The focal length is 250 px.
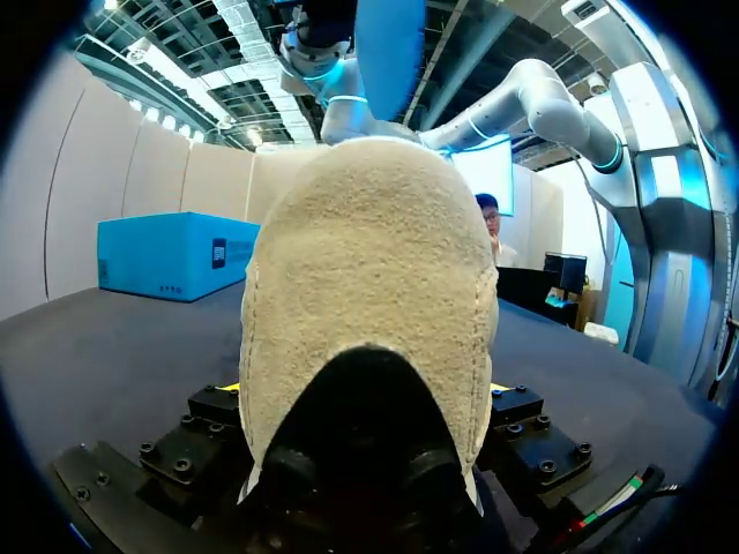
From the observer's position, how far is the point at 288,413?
0.192 ft

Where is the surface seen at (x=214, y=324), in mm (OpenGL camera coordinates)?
(-182, -51, -246)

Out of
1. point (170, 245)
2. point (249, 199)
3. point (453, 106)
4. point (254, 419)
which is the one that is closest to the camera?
point (254, 419)

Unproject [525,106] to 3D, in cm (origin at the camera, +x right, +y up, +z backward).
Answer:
(31.8, 35.3, -31.5)

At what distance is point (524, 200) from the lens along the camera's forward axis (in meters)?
1.991

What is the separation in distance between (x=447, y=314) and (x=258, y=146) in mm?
6834

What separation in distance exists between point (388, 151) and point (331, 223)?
0.106ft

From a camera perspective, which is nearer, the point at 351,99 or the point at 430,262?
the point at 430,262

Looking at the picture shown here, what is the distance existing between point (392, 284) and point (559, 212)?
3207 mm

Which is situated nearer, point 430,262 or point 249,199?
point 430,262

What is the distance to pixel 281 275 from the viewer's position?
6.9 centimetres

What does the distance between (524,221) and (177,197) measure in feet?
11.351

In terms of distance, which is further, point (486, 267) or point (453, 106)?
point (453, 106)

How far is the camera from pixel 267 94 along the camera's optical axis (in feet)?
11.362

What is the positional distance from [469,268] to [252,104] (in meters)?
6.226

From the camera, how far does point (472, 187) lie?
1602mm

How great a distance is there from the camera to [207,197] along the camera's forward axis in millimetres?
2026

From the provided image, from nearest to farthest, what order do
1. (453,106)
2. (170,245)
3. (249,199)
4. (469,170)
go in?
1. (170,245)
2. (469,170)
3. (249,199)
4. (453,106)

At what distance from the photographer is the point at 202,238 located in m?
0.331

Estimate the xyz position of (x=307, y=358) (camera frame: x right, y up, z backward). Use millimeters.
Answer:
(-16, -20, -62)

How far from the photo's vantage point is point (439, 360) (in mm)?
63

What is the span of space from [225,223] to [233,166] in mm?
2380

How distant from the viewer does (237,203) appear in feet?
7.577
